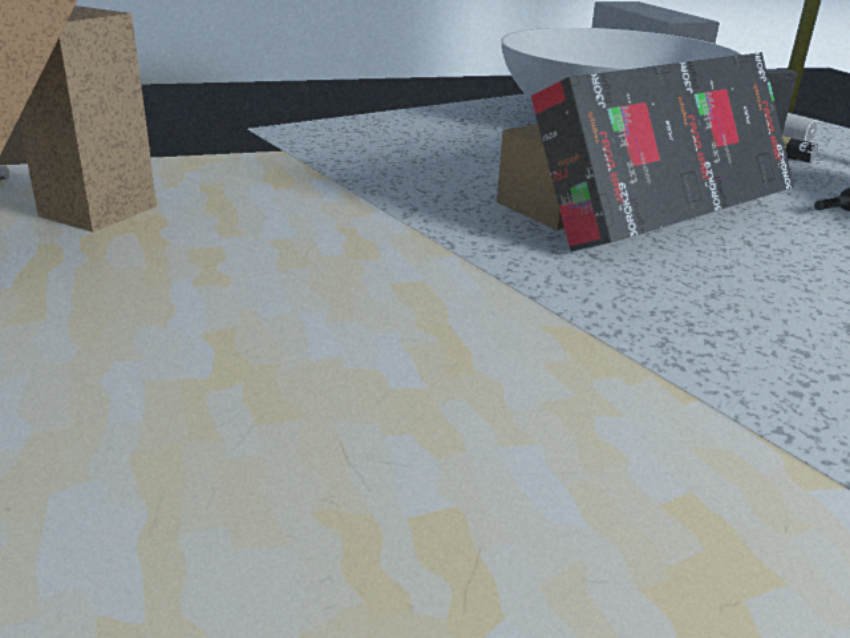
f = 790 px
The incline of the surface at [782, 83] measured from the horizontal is 90 degrees.
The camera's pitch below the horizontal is 28 degrees.
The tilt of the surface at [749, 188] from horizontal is 60 degrees.
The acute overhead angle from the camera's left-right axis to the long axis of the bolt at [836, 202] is 27 degrees.
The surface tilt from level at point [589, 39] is 73 degrees.
